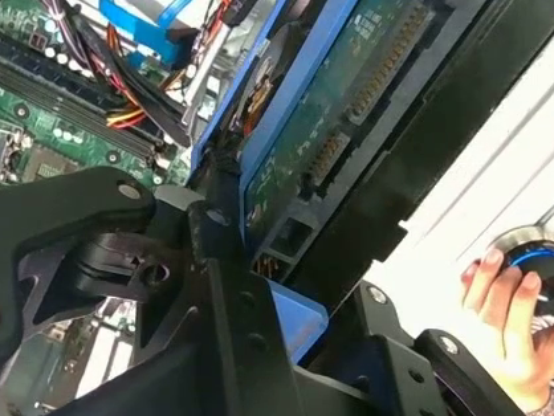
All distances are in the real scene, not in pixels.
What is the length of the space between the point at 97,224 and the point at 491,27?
7.7cm

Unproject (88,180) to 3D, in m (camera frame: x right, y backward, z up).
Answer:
(-0.037, -0.101, 0.005)

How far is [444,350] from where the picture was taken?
0.116 meters

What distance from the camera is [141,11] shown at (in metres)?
0.373

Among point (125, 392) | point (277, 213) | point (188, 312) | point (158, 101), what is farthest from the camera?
point (158, 101)

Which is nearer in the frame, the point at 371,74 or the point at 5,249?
the point at 5,249

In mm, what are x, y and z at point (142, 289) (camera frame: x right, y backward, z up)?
(-27, -104, -17)

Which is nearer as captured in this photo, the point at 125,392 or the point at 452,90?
the point at 125,392

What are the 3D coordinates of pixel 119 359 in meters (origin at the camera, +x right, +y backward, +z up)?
(-0.145, -0.471, -0.141)

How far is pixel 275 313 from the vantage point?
0.088m

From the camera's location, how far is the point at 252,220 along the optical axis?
12.7 cm

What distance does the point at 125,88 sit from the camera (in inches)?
12.47

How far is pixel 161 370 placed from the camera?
0.242 feet

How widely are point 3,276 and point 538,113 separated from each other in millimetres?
440

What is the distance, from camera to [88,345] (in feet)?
1.510

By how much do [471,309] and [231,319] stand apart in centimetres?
43.2

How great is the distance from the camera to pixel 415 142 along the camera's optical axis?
0.103 m

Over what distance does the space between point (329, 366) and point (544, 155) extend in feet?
1.308

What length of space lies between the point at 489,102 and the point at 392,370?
0.051m

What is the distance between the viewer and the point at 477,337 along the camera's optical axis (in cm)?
46.8

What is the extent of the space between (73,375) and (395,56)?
416mm

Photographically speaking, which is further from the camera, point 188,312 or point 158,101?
point 158,101

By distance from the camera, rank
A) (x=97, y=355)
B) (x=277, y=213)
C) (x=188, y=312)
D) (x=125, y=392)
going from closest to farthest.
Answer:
(x=125, y=392)
(x=188, y=312)
(x=277, y=213)
(x=97, y=355)
